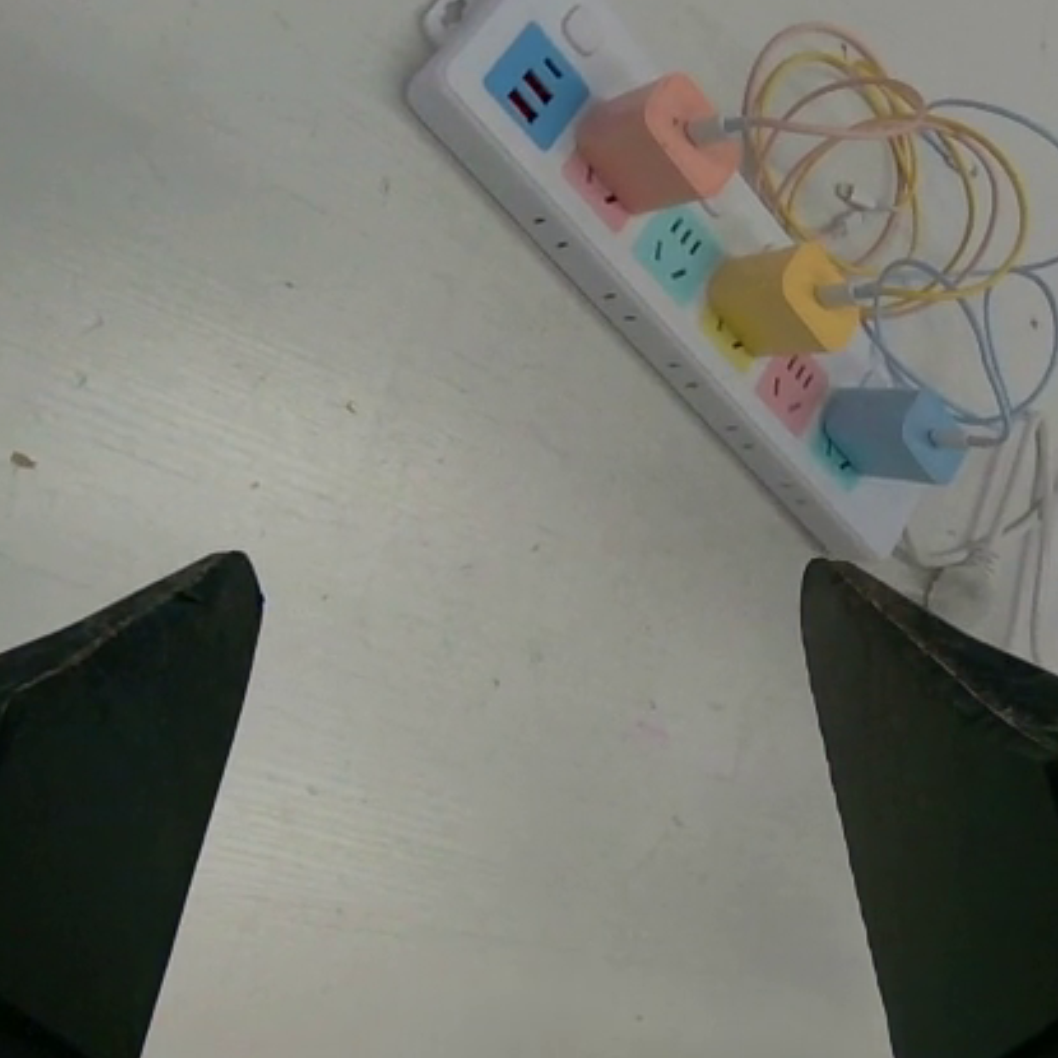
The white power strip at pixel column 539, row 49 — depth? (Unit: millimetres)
359 mm
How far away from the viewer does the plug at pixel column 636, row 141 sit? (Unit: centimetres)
34.7 cm
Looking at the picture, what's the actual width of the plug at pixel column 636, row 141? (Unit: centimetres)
4.6 cm
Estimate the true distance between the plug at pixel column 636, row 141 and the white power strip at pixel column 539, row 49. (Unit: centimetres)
5.2 cm
